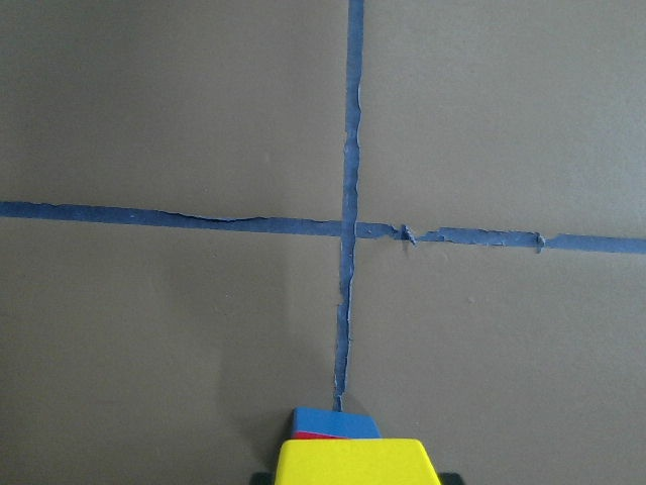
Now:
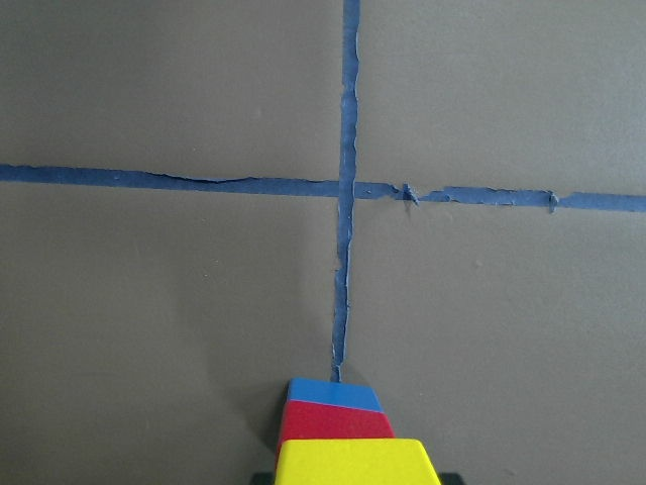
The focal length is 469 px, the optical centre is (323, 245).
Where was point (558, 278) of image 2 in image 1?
[545, 313]
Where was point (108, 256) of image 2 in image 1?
[123, 290]
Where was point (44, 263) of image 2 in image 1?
[62, 296]
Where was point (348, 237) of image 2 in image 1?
[350, 274]
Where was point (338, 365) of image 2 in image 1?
[340, 395]
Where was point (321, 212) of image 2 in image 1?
[325, 250]
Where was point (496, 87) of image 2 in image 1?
[487, 136]
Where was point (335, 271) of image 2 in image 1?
[337, 306]
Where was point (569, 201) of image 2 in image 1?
[555, 242]
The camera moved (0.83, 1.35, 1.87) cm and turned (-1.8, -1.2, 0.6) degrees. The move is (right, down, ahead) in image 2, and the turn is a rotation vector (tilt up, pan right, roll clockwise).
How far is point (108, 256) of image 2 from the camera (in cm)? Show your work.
Match in image 1: (123, 290)
Lens distortion: small
With the camera's turn undone = (123, 290) rotated by (1.8, 1.2, -0.6) degrees = (135, 277)
Parallax in x = 135 − 108 = 27 px
Pixels from centre = 135 − 323 = -188 px
Depth = (focal length × move right − pixels from centre × move ahead) ÷ parallax = (469 × 0.83 − (-188) × 1.87) ÷ 27 = (389.27 − (-351.56)) ÷ 27 = 740.83 ÷ 27 = 27.4 cm
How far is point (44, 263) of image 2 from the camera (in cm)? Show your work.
Match in image 1: (62, 296)
Lens distortion: small
With the camera's turn undone = (62, 296) rotated by (1.8, 1.2, -0.6) degrees = (76, 283)
Parallax in x = 76 − 44 = 32 px
Pixels from centre = 76 − 323 = -247 px
Depth = (focal length × move right − pixels from centre × move ahead) ÷ parallax = (469 × 0.83 − (-247) × 1.87) ÷ 32 = (389.27 − (-461.89)) ÷ 32 = 851.16 ÷ 32 = 26.6 cm
